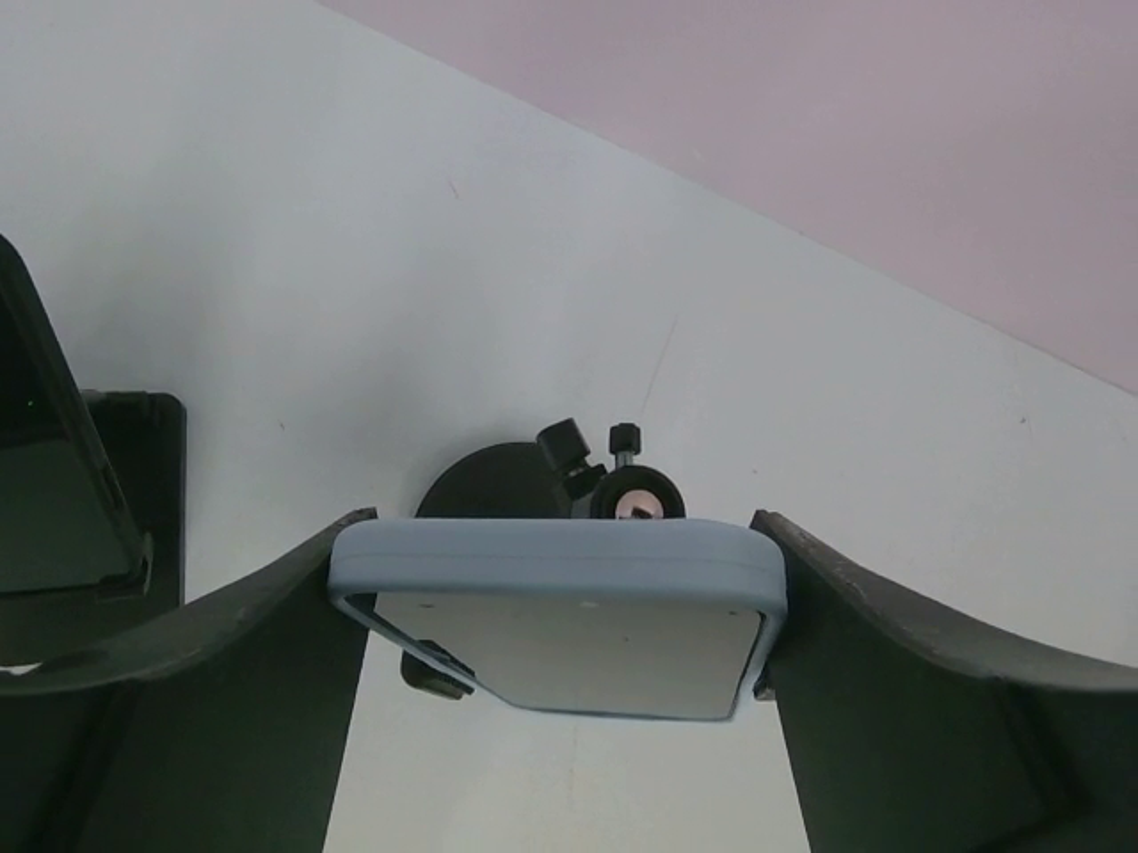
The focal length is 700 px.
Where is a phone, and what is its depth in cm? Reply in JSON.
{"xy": [591, 617], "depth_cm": 10.7}
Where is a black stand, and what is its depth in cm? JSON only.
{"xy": [45, 626], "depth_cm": 28.1}
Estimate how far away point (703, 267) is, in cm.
41.8
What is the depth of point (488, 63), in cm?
39.8
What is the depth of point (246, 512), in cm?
31.9
